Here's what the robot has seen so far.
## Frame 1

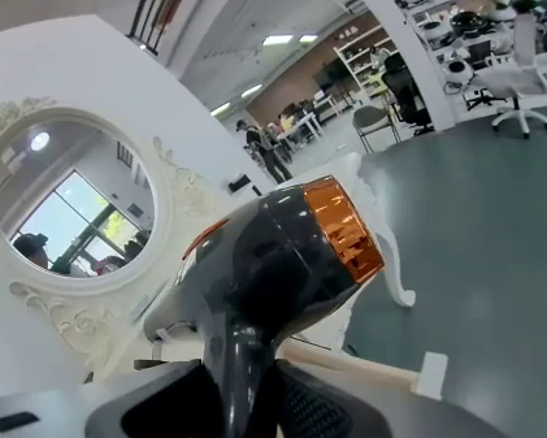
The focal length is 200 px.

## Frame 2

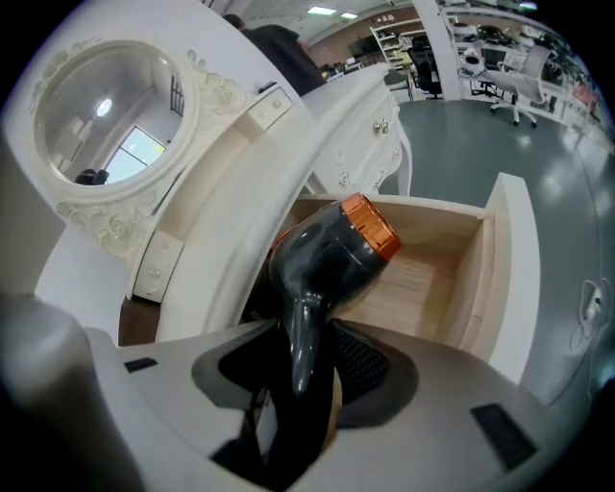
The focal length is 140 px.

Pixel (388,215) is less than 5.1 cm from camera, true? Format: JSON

{"result": false}

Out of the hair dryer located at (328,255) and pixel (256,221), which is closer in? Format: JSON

{"result": "hair dryer located at (328,255)"}

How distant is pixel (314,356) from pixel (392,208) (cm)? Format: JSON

{"result_cm": 13.0}

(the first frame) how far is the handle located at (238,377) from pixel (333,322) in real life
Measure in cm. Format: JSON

{"result_cm": 33.6}

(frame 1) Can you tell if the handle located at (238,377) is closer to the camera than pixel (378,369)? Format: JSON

{"result": true}

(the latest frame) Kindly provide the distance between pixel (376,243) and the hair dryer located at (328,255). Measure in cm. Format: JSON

{"result_cm": 3.0}

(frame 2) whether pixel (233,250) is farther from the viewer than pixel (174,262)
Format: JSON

{"result": false}

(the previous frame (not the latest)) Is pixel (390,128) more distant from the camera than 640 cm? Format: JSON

{"result": false}

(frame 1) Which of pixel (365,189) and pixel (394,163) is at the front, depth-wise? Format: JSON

{"result": "pixel (365,189)"}

